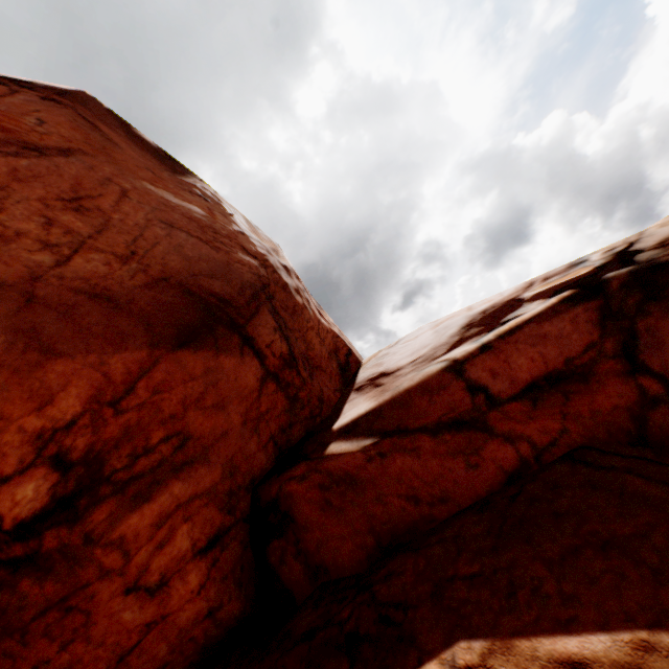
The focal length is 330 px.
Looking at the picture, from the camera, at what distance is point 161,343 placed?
500cm

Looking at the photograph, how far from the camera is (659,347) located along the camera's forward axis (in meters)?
5.28

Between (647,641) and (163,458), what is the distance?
5209 millimetres

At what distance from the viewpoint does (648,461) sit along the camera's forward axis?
435cm

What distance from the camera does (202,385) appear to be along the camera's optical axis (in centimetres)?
516

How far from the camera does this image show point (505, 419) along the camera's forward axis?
17.8 feet

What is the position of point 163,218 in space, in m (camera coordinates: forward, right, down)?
(6.28, -3.21, -2.17)

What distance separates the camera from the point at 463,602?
3588 mm

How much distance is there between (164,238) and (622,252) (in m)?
8.82

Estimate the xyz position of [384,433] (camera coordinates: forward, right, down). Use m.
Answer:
(5.83, 0.87, 1.72)

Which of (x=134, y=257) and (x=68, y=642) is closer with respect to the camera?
(x=68, y=642)

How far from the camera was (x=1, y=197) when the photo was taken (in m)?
5.01

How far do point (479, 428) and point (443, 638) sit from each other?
9.41 feet

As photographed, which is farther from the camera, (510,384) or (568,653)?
(510,384)

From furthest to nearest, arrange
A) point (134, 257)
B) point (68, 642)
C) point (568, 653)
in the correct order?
point (134, 257) → point (68, 642) → point (568, 653)

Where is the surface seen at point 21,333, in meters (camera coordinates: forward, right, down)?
(4.08, -3.82, -0.01)

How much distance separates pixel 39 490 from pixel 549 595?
18.3 ft

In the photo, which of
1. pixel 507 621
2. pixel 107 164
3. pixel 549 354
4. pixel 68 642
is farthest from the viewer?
pixel 107 164

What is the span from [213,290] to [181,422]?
2.38m

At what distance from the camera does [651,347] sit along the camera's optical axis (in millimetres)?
5312

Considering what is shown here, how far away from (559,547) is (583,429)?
204 centimetres

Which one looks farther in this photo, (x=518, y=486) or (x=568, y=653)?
(x=518, y=486)

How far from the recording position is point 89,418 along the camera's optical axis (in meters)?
4.09
